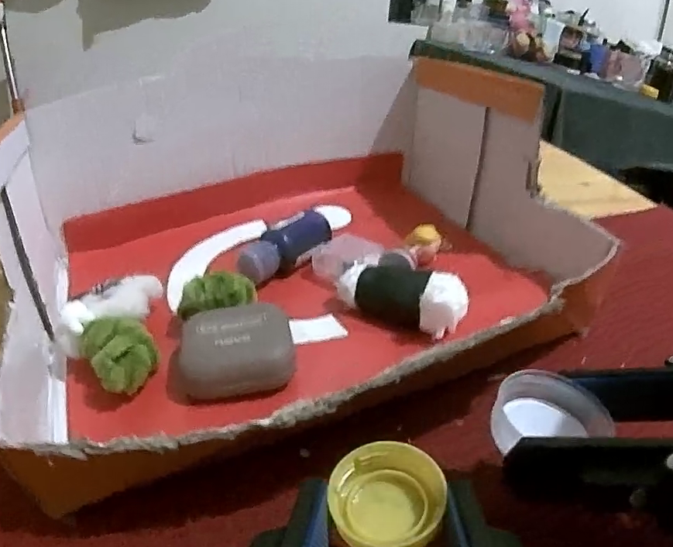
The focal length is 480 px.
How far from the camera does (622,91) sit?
3.469 ft

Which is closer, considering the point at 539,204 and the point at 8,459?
the point at 8,459

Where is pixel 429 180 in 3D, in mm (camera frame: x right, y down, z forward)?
(67, -70, 344)

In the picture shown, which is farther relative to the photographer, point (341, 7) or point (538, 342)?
point (341, 7)

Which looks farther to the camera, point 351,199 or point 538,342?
point 351,199

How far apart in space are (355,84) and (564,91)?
0.689 metres

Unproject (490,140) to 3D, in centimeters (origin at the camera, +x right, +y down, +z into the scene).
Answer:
(9.3, -8.7, 27.8)

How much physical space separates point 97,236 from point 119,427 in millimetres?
167

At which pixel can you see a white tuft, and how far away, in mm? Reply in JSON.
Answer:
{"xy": [130, 297], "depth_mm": 205}

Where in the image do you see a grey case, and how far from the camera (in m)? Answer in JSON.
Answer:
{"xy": [236, 352], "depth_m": 0.182}

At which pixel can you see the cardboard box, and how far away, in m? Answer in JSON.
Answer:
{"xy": [269, 431], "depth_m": 0.143}

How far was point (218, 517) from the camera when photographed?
0.140 metres

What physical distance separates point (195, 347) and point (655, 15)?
216.9 cm

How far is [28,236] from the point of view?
8.26 inches

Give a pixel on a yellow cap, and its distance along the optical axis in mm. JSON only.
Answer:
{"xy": [387, 510], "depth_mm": 108}

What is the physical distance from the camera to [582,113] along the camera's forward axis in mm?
848

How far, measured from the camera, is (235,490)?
0.150 metres

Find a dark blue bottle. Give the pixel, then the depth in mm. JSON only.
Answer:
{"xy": [293, 242], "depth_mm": 264}

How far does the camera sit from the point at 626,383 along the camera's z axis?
0.428ft

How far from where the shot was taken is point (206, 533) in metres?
0.134

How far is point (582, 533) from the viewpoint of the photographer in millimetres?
132

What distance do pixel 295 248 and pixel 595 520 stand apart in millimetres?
201
